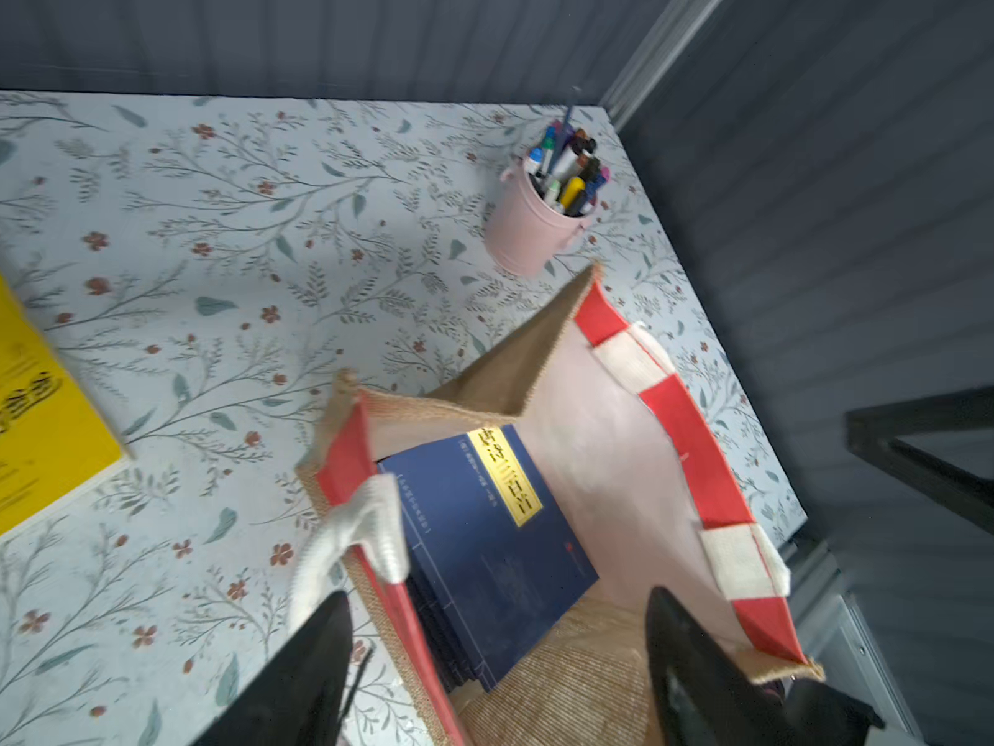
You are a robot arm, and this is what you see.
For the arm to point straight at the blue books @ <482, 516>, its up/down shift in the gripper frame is 16 centimetres down.
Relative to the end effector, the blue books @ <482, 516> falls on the left.
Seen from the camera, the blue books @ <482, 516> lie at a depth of 34 centimetres.
